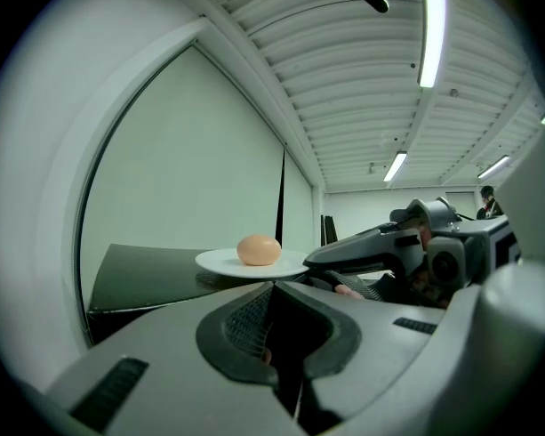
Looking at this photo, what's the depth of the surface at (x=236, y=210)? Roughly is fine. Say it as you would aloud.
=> Forty-one inches.
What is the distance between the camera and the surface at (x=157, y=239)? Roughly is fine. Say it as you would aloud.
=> Twenty-one inches.
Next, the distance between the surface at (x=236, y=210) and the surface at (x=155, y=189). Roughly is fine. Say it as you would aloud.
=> Twenty-four inches.
